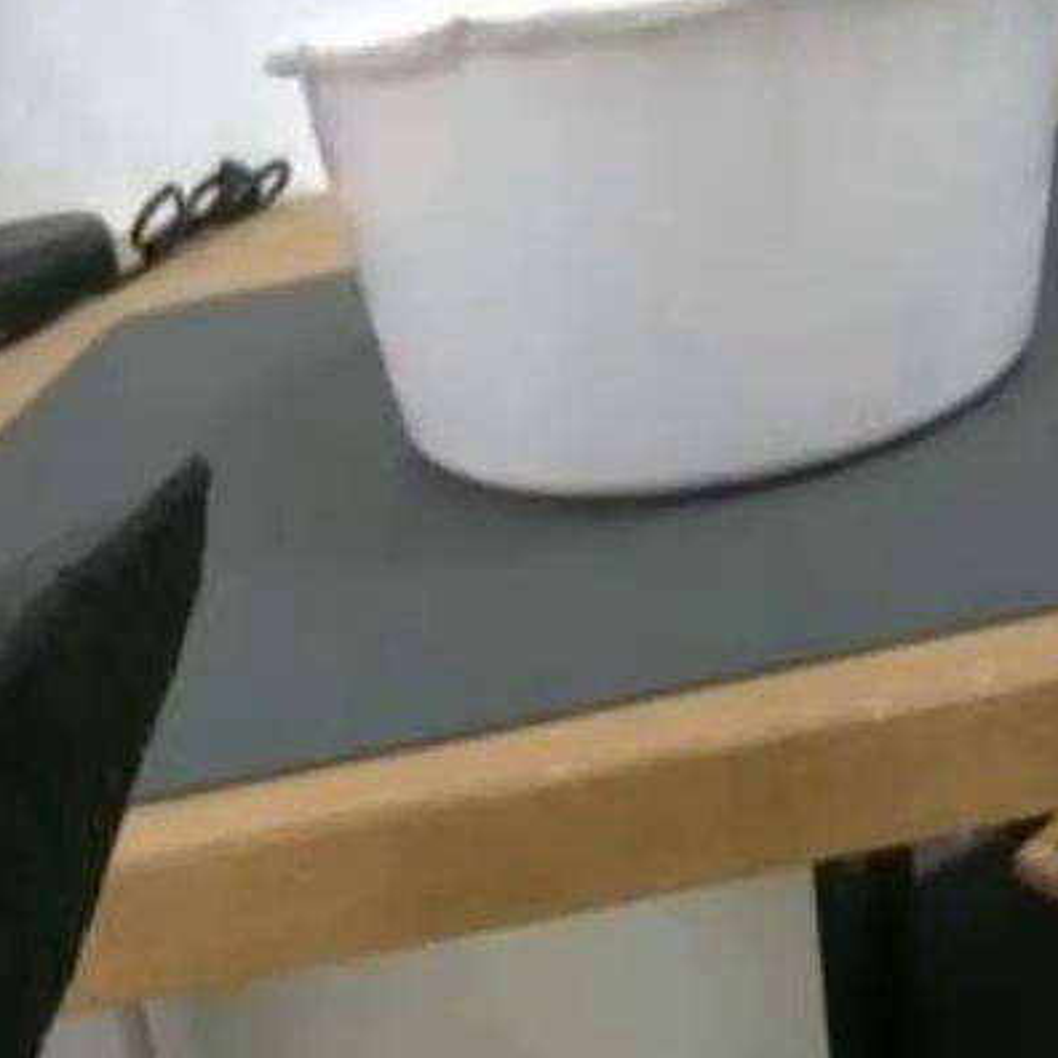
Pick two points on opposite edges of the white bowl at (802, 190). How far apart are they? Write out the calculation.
Real size: about 18.3 cm
Edge pixels: (362, 279), (1051, 141)
Size in pixels = sqrt((1051 - 362)^2 + (279 - 141)^2) = 703 px
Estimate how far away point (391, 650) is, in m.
0.299
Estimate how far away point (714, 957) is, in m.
1.070
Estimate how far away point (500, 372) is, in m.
0.325
